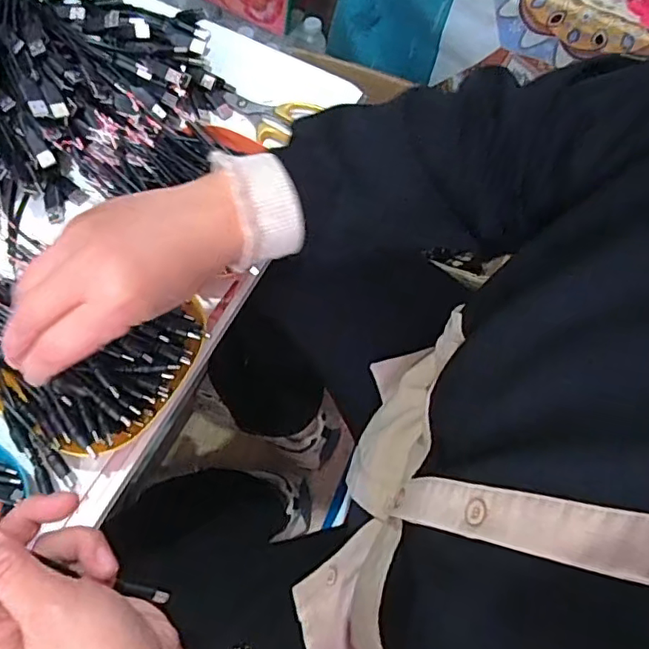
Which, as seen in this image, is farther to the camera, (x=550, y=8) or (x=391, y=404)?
(x=550, y=8)

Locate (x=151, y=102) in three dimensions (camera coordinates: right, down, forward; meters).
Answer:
(-0.151, -0.193, 0.474)

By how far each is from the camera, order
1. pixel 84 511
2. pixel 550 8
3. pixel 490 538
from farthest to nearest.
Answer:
pixel 550 8 > pixel 84 511 > pixel 490 538

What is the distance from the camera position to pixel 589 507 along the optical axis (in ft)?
0.788

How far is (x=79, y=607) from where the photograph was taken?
0.259 m

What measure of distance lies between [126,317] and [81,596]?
0.403 feet

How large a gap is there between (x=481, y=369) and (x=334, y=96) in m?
0.389

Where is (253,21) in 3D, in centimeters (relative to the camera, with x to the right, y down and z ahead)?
(-13.0, -55.6, 98.6)

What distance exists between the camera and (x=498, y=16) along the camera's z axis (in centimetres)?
68.7

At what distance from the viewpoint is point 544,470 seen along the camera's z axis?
0.261 meters

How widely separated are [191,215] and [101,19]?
0.305 m

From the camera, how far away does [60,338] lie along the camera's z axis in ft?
0.897

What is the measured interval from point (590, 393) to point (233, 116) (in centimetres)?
42.1

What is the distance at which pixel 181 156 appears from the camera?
0.449 m

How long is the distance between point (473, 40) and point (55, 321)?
674 millimetres

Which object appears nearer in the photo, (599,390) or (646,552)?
(646,552)

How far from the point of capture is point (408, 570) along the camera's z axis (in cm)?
31.4

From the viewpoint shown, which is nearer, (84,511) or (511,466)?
(511,466)

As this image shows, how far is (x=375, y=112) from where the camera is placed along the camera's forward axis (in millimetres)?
356

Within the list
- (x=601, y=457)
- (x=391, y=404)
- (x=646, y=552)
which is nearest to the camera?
(x=646, y=552)

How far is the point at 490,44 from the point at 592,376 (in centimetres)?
62.8

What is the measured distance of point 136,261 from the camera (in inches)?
10.95

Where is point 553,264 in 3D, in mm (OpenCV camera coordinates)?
(114, -31, 286)
